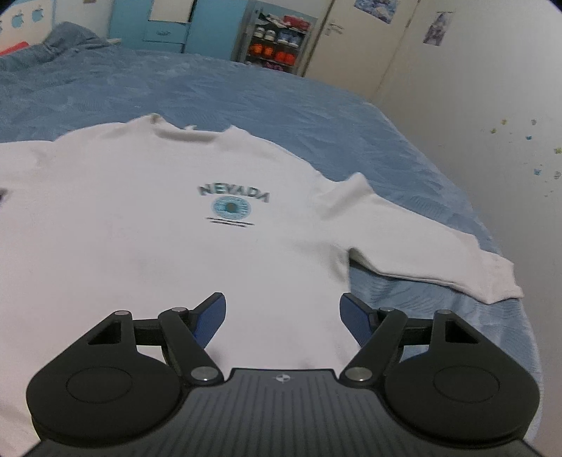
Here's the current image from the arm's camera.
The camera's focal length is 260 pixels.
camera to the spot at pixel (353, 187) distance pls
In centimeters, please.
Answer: Its depth is about 38.7cm.
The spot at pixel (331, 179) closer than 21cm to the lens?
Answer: No
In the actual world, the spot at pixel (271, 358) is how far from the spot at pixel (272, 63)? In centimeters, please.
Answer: It comes to 266.8cm.
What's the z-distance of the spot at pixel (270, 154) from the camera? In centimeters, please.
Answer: That's 41.6cm.
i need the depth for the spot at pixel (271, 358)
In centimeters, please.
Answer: Depth: 20.9cm.
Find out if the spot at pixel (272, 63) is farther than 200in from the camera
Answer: No
